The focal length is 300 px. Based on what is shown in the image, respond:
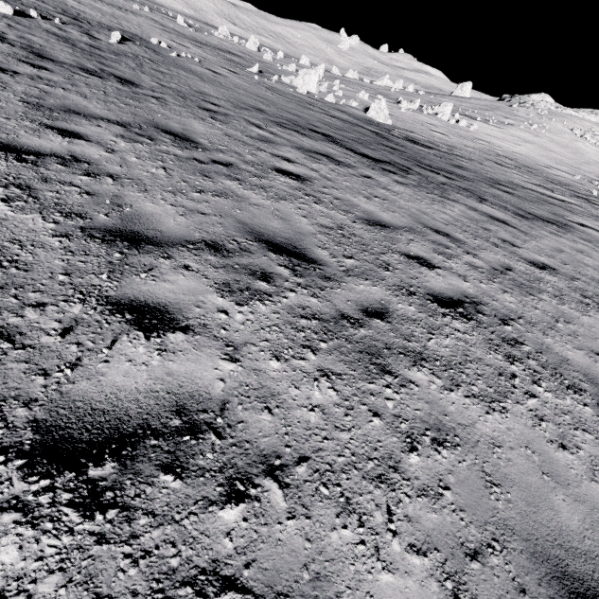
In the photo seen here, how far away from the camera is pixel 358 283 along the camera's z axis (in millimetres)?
3804

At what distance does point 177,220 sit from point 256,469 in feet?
9.68

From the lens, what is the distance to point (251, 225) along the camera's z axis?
4.11 meters

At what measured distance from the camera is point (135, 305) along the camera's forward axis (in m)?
2.49

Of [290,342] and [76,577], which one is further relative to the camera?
[290,342]

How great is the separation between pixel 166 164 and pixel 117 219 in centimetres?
197

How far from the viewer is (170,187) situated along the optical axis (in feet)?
13.8

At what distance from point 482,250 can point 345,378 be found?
5354 mm

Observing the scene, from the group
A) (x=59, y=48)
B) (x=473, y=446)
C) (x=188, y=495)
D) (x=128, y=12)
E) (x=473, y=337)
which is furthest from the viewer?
(x=128, y=12)

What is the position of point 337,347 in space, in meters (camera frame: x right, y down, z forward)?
(0.35, 0.45, 2.81)

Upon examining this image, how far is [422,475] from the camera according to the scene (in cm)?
210

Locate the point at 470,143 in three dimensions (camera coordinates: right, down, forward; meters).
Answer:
(13.80, -12.59, 24.43)

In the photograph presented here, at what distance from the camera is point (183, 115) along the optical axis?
7.23m

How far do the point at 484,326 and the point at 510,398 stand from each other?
1158 mm

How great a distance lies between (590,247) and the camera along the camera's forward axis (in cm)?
1014

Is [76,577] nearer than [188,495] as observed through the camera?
Yes

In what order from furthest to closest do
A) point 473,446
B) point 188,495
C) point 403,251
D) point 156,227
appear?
point 403,251 → point 156,227 → point 473,446 → point 188,495

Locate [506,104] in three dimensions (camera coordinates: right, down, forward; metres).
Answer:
(33.34, -31.38, 48.76)

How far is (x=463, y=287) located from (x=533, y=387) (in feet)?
5.91

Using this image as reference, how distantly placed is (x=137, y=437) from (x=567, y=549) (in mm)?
2862

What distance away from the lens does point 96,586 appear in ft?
4.20

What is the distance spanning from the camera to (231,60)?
21469 mm
